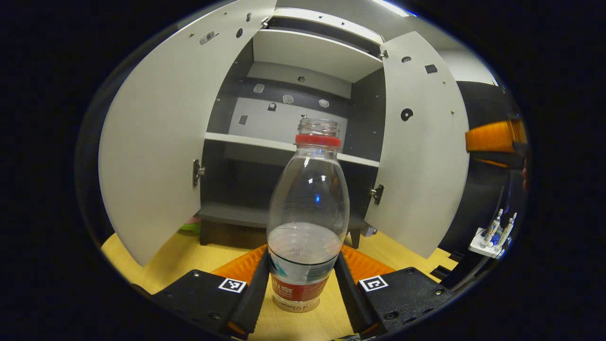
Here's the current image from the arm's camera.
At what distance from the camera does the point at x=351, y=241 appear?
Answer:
Approx. 0.485 metres
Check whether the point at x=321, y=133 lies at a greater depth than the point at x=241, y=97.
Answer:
No
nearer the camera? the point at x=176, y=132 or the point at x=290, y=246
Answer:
The point at x=290, y=246
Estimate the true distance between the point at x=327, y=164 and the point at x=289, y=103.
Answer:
Approx. 0.557 metres
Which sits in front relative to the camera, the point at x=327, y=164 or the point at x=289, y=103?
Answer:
The point at x=327, y=164
